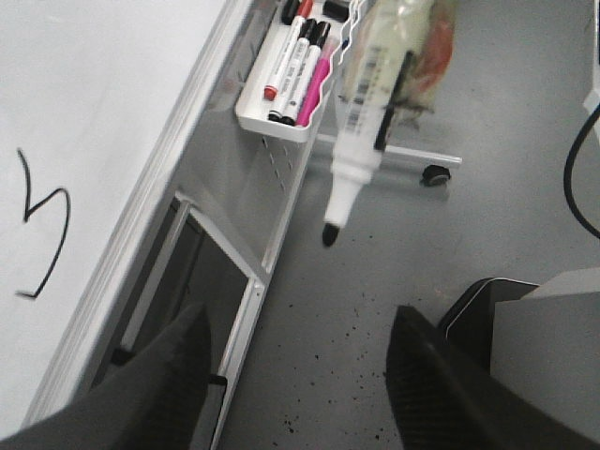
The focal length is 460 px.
Does the surface at (471,61) fall at a range of less than 2400 mm from the camera?
[1] Yes
[2] No
Answer: 1
How far is the surface at (437,341) from where the picture was taken?
[1] 94 mm
[2] 61 mm
Answer: 1
What distance separates the surface at (487,278) from the camera?
[1] 1485 mm
[2] 1011 mm
[3] 2182 mm
[4] 688 mm
Answer: 2
Which of the two, the surface at (112,394) or the surface at (433,136), is further from the camera?
[1] the surface at (433,136)
[2] the surface at (112,394)
Answer: 1
distance from camera to the surface at (406,336)?
[1] 177 mm
[2] 316 mm
[3] 99 mm
Answer: 3
From this vantage point, how far off is the surface at (44,298)?
[1] 258 mm
[2] 391 mm
[3] 592 mm
Answer: 1
